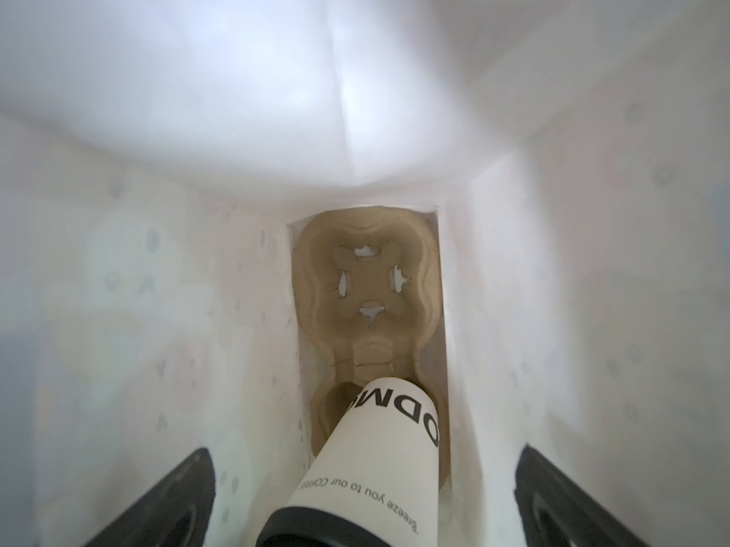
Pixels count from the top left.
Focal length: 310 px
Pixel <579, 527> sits 6.4 cm from the camera.
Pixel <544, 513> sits 7.6 cm from the camera.
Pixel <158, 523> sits 6.7 cm from the camera.
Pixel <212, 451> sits 13.4 cm from the camera.
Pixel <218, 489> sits 13.1 cm from the camera.
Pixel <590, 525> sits 6.2 cm from the camera.
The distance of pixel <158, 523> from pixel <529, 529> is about 9.4 cm.
